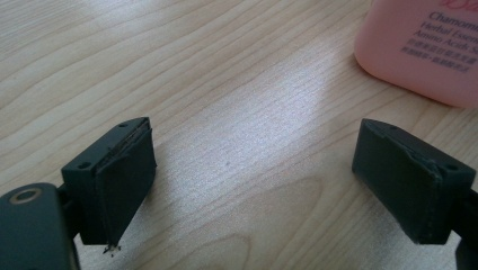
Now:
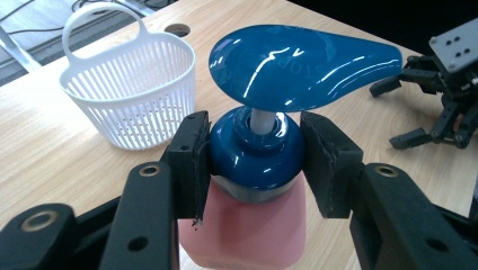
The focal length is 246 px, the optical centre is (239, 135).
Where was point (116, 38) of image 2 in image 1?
out of view
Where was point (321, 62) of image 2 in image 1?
moved
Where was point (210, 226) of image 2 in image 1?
moved
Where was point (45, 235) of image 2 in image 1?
on the gripper
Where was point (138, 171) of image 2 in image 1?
on the gripper
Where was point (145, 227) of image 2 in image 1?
on the gripper
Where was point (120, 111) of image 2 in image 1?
out of view
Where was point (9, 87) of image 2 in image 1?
out of view
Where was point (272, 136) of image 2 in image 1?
moved
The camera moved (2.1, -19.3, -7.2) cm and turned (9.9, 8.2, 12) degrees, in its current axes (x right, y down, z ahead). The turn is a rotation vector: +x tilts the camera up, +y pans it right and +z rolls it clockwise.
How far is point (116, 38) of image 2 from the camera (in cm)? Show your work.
In image 1: out of view, so can't triangulate
Depth ≈ 44.9 cm
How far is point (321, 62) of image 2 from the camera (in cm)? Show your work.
In image 1: it moved, so can't triangulate
Depth ≈ 6.1 cm
